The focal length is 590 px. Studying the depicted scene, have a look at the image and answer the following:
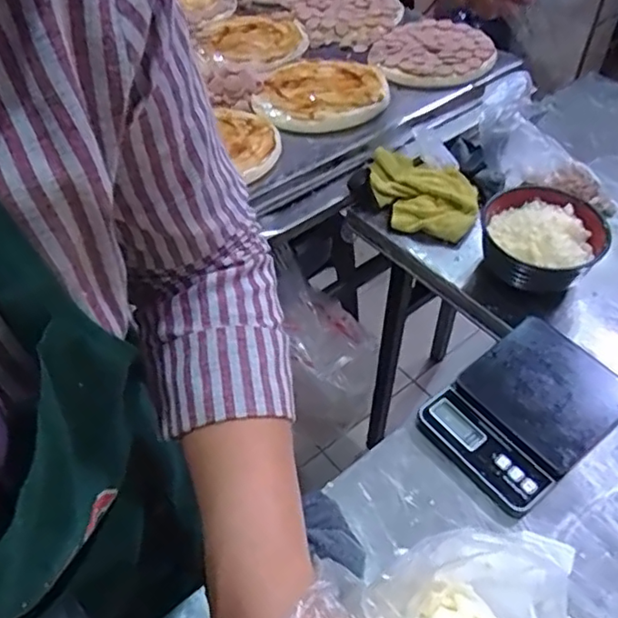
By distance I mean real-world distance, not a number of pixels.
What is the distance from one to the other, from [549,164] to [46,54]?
0.770 meters

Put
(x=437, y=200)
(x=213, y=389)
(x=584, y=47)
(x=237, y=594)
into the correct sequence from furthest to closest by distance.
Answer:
(x=584, y=47) > (x=437, y=200) > (x=213, y=389) > (x=237, y=594)

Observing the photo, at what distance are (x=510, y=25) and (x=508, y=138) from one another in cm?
134.7

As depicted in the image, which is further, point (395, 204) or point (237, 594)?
point (395, 204)

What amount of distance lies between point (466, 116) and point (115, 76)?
0.712 metres

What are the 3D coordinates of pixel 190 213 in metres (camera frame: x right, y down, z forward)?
(-0.064, -0.052, 0.319)

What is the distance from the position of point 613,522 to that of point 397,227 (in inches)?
16.84

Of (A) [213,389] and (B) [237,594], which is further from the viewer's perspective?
(A) [213,389]

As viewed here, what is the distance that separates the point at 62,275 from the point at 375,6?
0.987m

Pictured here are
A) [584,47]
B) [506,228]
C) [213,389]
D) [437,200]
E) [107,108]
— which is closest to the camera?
[107,108]

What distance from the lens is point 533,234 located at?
685 millimetres

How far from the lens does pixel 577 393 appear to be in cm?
57.0

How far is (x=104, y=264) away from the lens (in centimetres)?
25.9

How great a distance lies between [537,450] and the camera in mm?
531

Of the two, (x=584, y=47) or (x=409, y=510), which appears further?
(x=584, y=47)

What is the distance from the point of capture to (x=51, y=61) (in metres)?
0.207

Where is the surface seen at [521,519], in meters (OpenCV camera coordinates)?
(0.185, 0.184, 0.516)

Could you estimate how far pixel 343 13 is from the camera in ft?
3.418

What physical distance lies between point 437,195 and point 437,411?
13.13 inches

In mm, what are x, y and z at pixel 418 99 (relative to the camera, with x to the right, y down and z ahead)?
(166, -317, 900)

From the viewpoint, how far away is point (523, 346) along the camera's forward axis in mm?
600

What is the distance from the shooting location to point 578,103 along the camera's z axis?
101.4 centimetres

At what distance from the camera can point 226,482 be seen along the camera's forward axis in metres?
0.304
